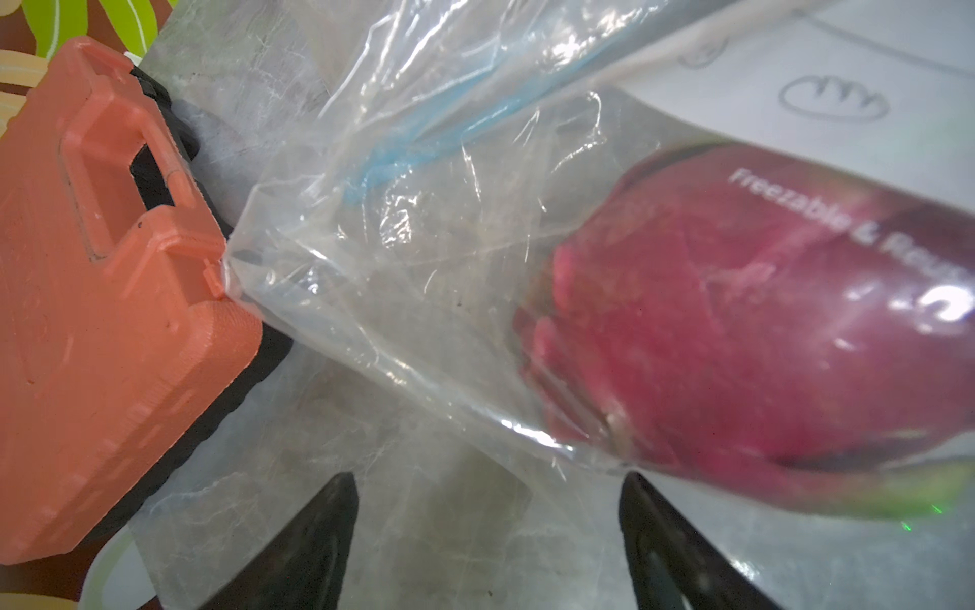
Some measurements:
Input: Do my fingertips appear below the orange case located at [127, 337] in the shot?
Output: Yes
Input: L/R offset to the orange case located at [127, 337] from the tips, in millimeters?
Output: Left: 180 millimeters
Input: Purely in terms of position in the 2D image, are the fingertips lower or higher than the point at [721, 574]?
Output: Higher
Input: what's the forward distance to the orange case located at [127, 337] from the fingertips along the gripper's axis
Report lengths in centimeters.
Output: 8.3 centimeters
